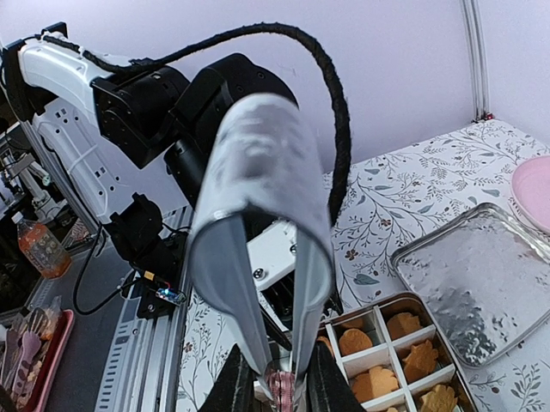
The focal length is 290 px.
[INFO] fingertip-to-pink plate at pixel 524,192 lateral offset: right: 374 mm
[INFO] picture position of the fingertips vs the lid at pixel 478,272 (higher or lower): lower
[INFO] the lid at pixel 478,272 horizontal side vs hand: right
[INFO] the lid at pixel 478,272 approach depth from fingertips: 156 mm
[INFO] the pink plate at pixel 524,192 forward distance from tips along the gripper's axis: 242 mm
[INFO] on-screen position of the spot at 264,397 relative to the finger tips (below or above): below
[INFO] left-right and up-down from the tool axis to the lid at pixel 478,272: right: 236 mm, then down: 104 mm
